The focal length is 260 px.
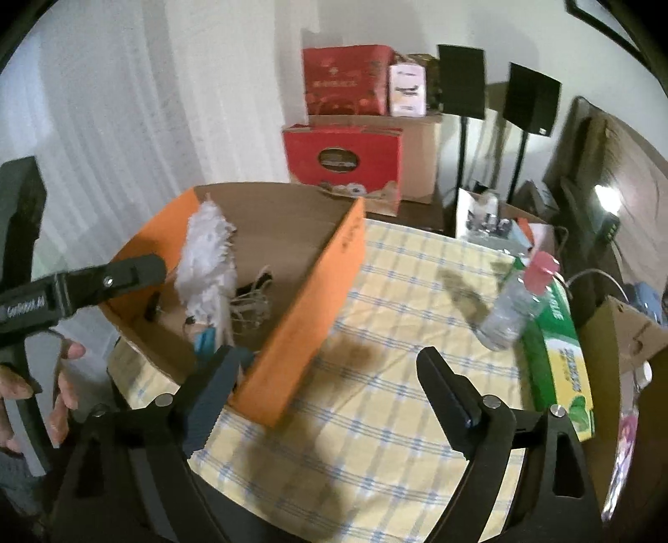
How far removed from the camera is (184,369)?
250 mm

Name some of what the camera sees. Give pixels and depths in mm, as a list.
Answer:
- tablecloth (376,418): 204 mm
- bottle (516,305): 181 mm

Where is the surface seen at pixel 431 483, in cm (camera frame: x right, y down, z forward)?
(8.9, 17.5, 15.3)

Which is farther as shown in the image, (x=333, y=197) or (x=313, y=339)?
(x=333, y=197)

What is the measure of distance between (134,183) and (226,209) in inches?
8.99

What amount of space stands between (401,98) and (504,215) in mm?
432

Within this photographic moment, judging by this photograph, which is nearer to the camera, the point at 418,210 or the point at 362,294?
the point at 362,294

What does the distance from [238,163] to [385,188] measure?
1.240ft

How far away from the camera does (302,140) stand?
61.8 cm

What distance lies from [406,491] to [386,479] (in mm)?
22

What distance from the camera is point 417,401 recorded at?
0.210 m

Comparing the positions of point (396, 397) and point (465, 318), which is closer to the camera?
point (396, 397)

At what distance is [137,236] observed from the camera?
301mm

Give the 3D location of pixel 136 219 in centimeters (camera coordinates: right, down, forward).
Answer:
(-39.6, -12.2, 41.9)

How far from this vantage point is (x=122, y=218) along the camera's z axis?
391 mm

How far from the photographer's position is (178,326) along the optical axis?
0.961ft

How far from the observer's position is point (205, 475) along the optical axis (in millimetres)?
169

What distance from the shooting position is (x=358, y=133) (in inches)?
21.83
